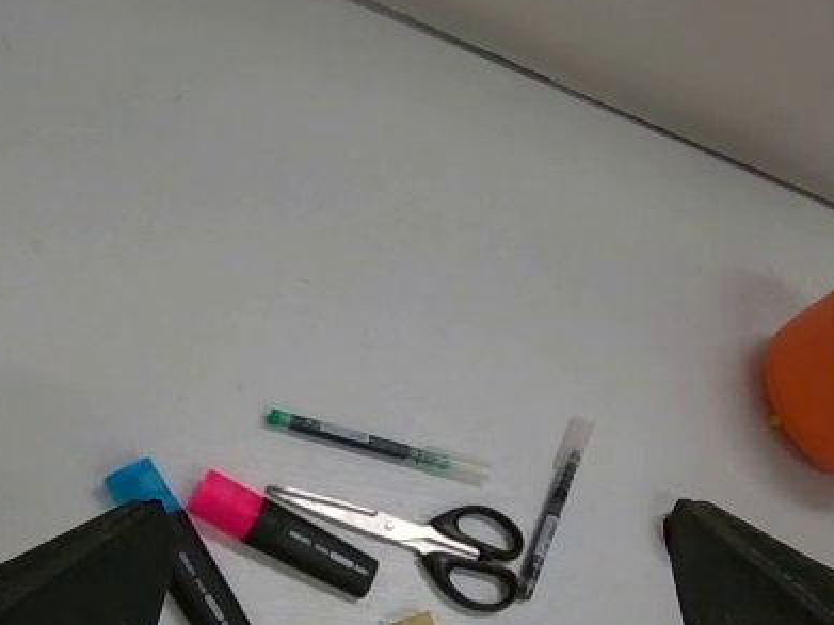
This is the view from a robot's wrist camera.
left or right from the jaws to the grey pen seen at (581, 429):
right
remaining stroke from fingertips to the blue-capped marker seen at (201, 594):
10.9 cm
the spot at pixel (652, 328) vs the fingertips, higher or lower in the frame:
higher
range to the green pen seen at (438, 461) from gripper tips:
35.8 cm
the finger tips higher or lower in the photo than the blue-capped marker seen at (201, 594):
higher
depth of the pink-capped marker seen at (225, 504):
42.4 cm
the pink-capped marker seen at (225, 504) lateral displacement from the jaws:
10.9 cm left
